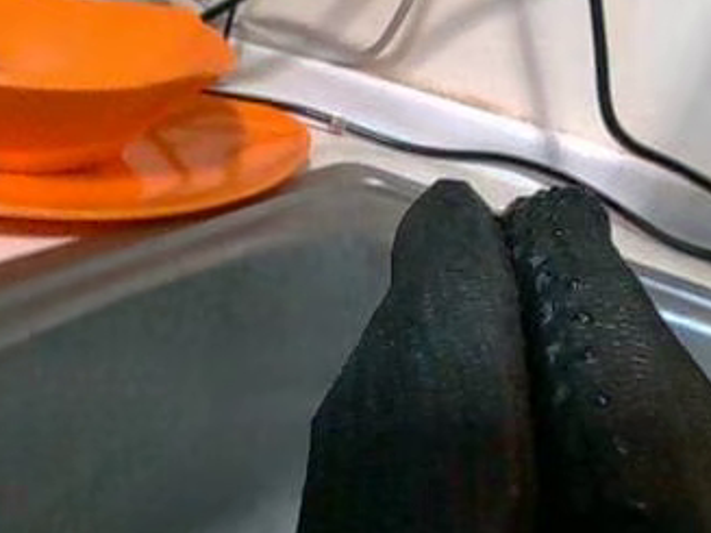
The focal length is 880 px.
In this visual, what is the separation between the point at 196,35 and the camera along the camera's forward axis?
451 mm

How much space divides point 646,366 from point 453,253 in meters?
0.019

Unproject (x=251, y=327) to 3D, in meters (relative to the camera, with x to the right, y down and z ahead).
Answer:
(-0.045, 0.026, 0.397)

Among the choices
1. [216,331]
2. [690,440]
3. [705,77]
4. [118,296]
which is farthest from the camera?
[705,77]

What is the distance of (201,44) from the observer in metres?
0.443

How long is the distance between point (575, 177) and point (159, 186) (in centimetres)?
23.3

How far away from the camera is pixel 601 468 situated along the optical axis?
0.199 ft

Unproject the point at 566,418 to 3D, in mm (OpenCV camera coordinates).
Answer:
(16, 11, 65)

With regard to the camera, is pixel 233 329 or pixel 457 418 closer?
pixel 457 418

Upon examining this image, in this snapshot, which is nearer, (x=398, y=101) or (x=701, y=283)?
(x=701, y=283)

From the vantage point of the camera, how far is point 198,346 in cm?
37.3

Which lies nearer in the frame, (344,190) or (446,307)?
(446,307)

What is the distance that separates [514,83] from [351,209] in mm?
146

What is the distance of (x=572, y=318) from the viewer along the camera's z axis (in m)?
0.071

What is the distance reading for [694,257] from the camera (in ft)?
1.467

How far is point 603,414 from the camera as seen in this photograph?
0.063 m

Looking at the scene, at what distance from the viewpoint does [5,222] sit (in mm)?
353

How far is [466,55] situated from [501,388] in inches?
18.94

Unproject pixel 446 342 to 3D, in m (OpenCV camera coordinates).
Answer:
(0.007, 0.006, 0.065)

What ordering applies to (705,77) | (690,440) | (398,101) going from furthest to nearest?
1. (398,101)
2. (705,77)
3. (690,440)

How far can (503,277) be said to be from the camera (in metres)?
0.074
